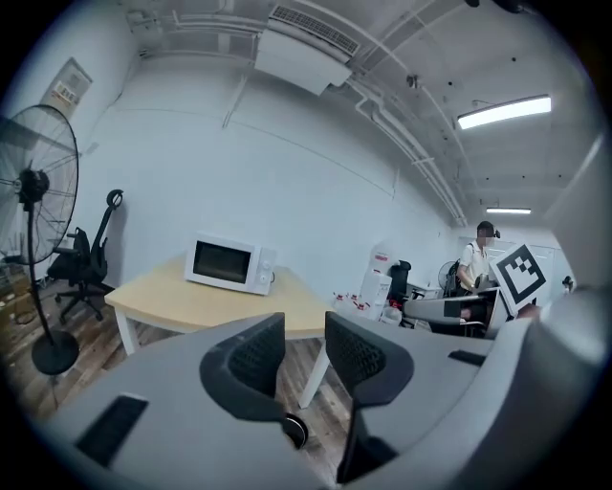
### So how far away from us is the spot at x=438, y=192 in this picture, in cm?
Roughly 264.0cm from the viewpoint.

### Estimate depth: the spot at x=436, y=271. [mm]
It's roughly 3646mm from the lens.

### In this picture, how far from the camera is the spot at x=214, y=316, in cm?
Approximately 45.8cm.

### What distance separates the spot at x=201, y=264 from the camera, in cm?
64.3cm or so.

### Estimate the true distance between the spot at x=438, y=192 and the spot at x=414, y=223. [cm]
It's about 101.4cm.

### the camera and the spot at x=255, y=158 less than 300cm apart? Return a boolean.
true

